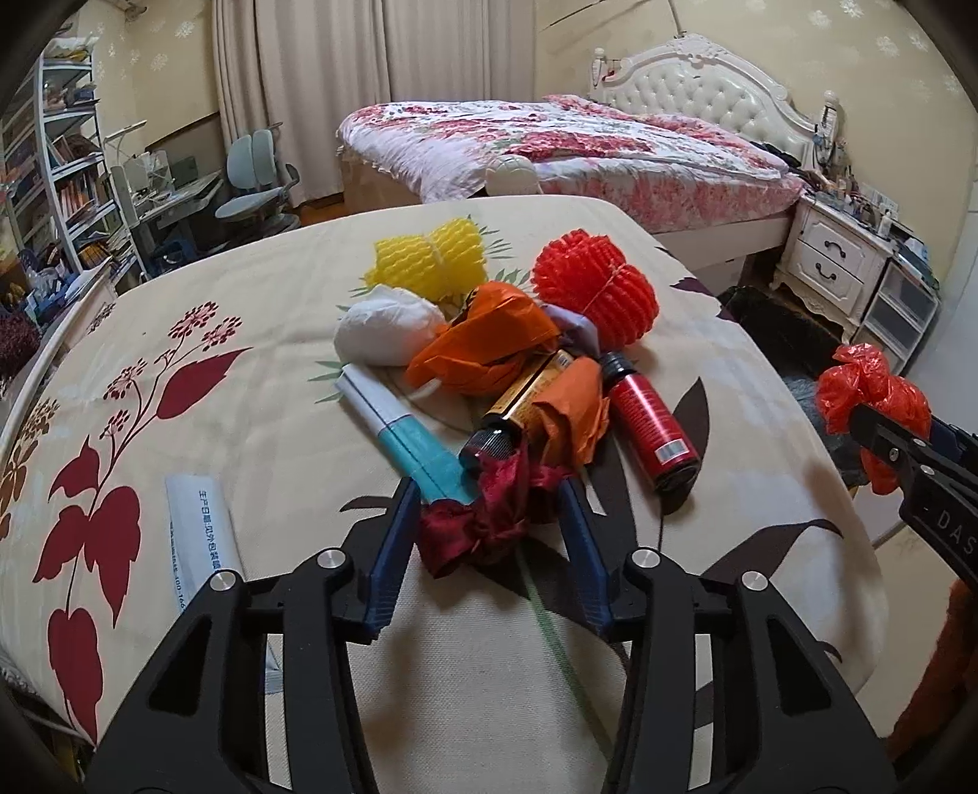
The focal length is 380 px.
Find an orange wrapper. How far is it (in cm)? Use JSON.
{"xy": [480, 354], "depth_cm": 16.1}
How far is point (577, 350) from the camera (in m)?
0.178
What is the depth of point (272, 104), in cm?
166.8
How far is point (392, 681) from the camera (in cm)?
9.7
